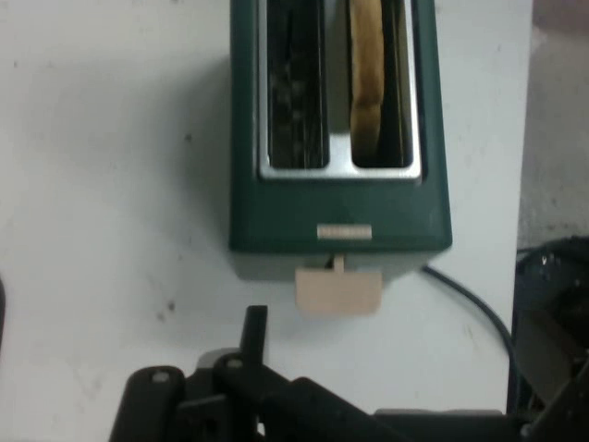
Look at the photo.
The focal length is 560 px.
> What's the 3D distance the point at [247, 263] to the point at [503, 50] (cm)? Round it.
about 33 cm
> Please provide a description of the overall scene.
A dark green two-slot toaster with a metallic top rests on a white surface, with a slice of bread in one slot and the other slot empty. A beige lever projects from its front, and a dark cord runs along the surface nearby. Parts of a black gripper are visible at the bottom of the view.
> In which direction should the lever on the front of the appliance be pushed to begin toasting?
Straight down.
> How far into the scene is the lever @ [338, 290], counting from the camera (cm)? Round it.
about 32 cm
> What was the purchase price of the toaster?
This cannot be determined from the photo.
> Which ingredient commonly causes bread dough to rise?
Yeast.
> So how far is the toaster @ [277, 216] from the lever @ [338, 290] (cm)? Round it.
about 6 cm
